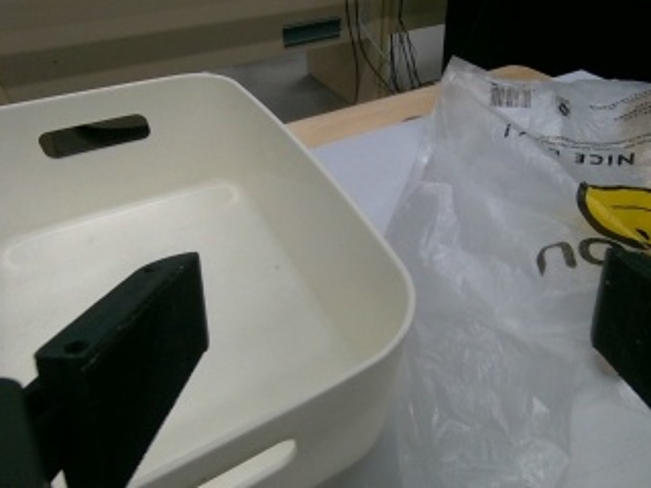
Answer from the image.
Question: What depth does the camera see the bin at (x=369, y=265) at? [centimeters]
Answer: Maybe 19.9 centimetres.

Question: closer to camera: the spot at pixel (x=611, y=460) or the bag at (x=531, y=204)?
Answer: Pretty sure it's the spot at pixel (x=611, y=460).

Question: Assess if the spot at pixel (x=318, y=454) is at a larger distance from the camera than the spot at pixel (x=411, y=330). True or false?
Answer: false

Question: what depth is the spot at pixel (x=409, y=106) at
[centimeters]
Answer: Roughly 53.6 centimetres.

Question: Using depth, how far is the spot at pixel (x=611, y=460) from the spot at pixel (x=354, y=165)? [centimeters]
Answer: Around 28.8 centimetres.

